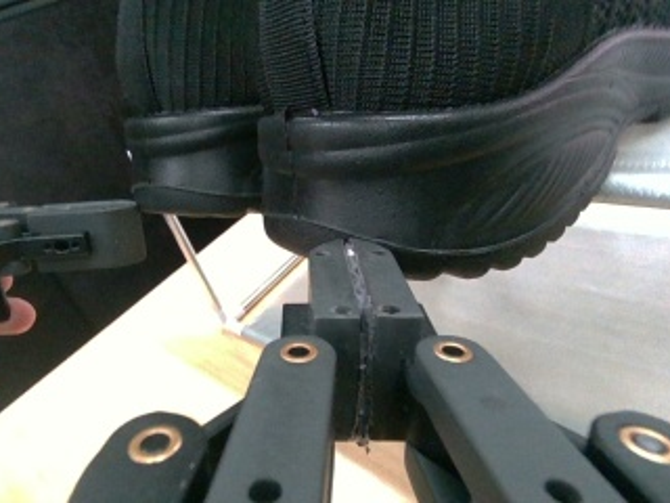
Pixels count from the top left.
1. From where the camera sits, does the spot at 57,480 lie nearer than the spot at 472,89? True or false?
false
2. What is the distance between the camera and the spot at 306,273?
50.2 centimetres
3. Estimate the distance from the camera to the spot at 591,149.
14.0 centimetres
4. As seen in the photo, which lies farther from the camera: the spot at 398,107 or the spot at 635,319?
the spot at 635,319
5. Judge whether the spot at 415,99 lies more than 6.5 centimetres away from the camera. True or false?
true
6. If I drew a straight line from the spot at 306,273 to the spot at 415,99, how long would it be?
38.0 centimetres
